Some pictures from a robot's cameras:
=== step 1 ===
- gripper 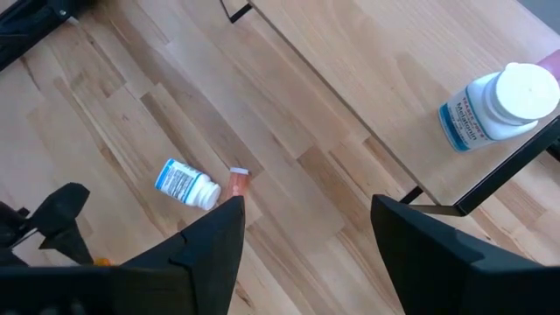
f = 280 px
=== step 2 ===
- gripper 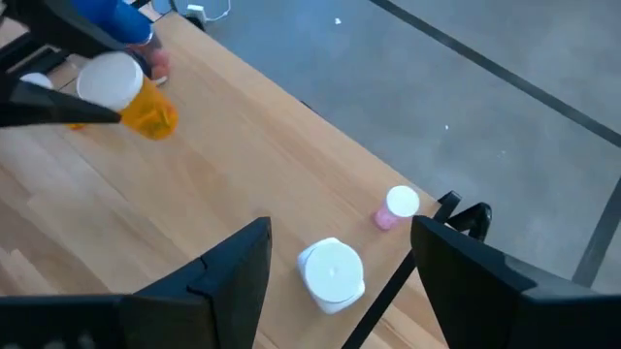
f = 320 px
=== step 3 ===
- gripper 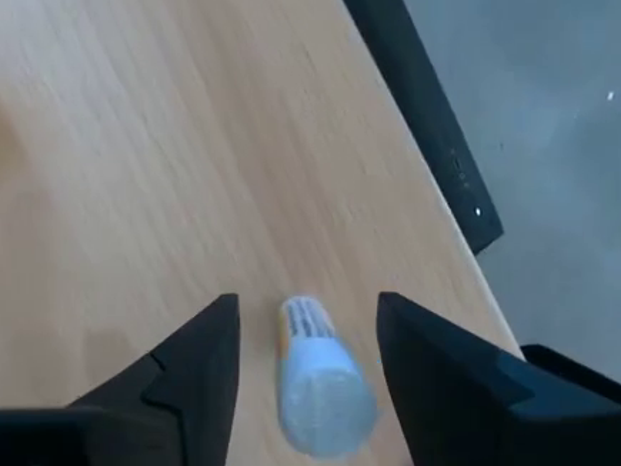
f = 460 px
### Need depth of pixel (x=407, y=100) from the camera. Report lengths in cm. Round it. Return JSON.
{"result_cm": 70}

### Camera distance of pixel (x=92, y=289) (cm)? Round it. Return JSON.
{"result_cm": 15}

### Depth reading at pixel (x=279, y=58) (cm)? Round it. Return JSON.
{"result_cm": 15}

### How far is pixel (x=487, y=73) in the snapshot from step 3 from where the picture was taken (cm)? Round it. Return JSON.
{"result_cm": 119}

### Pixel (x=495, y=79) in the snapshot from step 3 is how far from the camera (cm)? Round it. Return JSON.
{"result_cm": 119}

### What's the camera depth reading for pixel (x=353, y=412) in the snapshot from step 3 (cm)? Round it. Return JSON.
{"result_cm": 9}

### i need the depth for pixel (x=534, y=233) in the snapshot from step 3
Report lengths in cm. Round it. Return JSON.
{"result_cm": 121}

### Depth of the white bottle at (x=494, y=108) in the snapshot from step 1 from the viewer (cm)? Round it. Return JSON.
{"result_cm": 19}

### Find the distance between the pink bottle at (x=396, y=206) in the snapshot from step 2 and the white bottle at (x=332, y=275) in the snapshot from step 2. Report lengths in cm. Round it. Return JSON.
{"result_cm": 8}

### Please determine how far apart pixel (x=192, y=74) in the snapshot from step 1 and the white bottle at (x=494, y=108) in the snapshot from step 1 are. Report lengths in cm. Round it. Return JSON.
{"result_cm": 42}

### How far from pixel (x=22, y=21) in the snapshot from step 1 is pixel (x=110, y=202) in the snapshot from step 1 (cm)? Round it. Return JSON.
{"result_cm": 36}

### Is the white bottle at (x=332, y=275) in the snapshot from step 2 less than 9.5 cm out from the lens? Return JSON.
{"result": false}

